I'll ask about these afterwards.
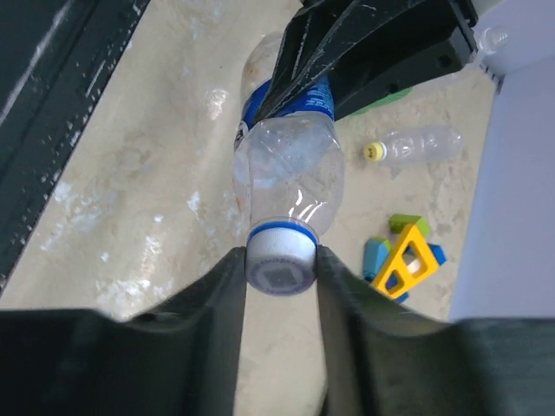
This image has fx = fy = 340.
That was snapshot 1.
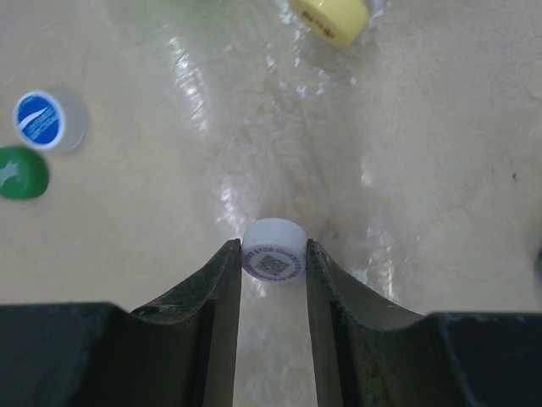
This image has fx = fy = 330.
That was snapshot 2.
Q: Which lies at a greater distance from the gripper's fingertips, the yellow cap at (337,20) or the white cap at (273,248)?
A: The yellow cap.
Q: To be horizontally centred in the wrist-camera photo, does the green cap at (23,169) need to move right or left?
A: Right.
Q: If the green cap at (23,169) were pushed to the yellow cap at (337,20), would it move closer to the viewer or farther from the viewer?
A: Closer.
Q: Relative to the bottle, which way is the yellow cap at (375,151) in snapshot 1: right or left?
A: Right.
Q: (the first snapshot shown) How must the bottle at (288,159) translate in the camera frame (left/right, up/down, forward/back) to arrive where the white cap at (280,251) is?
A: Left by 0.3 cm / down by 4.0 cm / back by 2.8 cm.
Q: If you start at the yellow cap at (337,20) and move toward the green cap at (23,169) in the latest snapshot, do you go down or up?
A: Down.
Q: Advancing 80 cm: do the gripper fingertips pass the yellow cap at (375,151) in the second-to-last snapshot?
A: Yes.
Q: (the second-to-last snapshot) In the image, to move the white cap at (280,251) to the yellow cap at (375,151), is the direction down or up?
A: Up.
